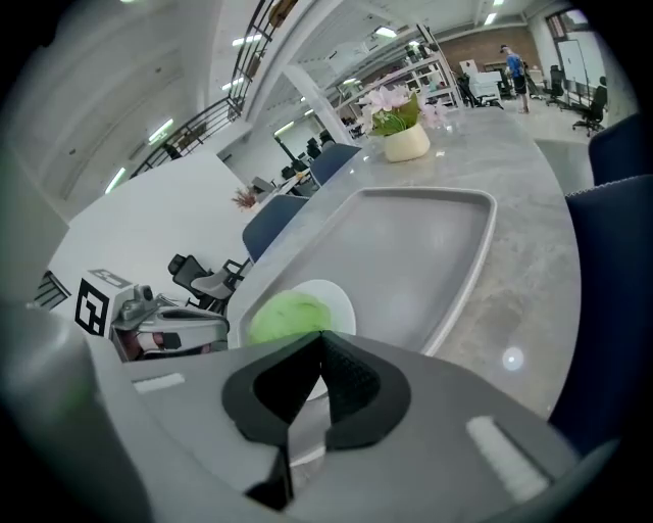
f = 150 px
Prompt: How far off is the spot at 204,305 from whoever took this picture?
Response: 2.088m

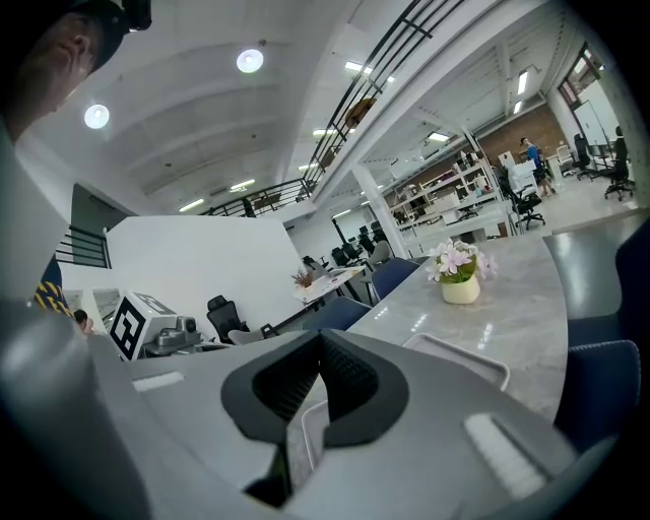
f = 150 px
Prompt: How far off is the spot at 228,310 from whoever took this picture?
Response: 2.330m

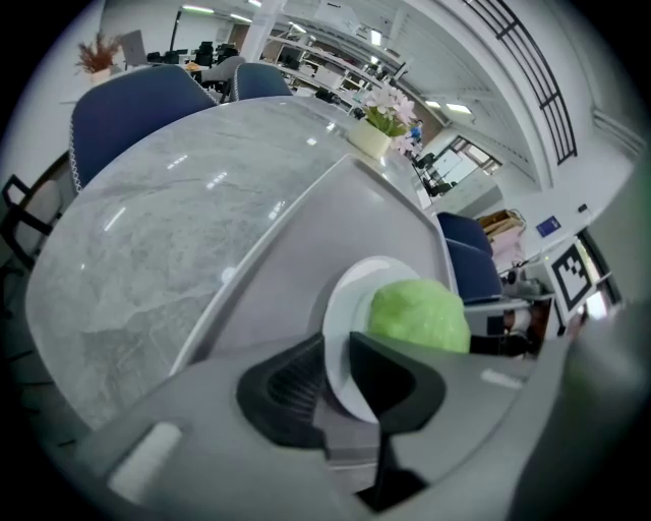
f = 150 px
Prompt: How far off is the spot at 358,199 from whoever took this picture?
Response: 0.222m

